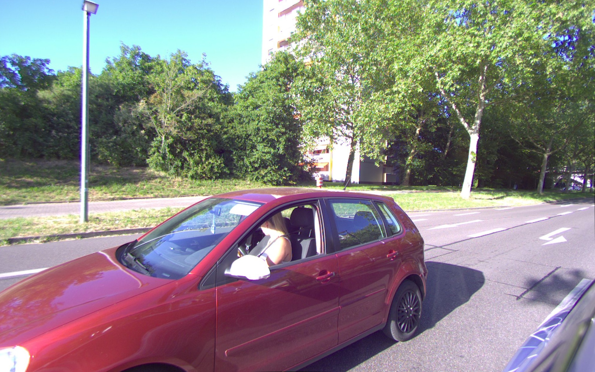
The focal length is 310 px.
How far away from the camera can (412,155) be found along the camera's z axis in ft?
116

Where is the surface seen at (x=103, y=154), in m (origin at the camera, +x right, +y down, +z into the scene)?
(-11.21, -1.60, 18.17)

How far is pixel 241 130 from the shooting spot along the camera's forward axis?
22.2 meters

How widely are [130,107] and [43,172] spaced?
707 cm

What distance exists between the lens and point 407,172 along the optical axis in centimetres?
3575

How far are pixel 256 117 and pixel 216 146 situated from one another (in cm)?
359

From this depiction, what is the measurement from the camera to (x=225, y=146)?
22.0m

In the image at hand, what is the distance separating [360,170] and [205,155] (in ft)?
94.2

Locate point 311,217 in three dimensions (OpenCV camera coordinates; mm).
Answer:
(243, 445, 4065)

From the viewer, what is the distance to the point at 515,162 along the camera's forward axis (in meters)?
47.5

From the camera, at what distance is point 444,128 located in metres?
40.3

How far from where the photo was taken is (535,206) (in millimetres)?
20494

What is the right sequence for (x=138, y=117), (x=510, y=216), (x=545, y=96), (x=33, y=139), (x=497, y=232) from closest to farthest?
1. (x=497, y=232)
2. (x=510, y=216)
3. (x=33, y=139)
4. (x=138, y=117)
5. (x=545, y=96)

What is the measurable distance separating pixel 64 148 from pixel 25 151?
184 cm

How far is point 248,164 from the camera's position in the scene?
870 inches

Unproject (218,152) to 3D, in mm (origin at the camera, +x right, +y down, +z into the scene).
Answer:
(-5943, -2257, 24319)

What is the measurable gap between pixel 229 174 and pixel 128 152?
6.41 m

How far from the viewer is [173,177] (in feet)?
62.1

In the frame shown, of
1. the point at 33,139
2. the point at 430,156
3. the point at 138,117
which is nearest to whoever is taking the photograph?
the point at 33,139

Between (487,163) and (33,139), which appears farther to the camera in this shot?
(487,163)

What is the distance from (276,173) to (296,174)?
271 centimetres

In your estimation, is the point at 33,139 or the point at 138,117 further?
the point at 138,117

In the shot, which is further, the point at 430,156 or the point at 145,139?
the point at 430,156
